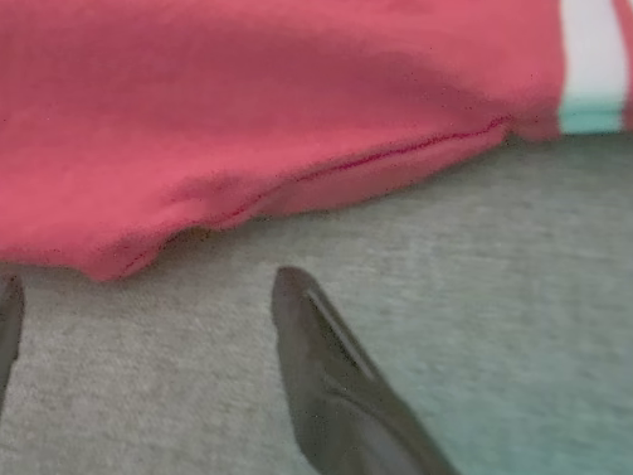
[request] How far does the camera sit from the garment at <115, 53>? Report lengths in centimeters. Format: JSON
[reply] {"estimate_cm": 13}
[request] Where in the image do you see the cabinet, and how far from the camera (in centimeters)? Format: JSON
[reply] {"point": null, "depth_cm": null}
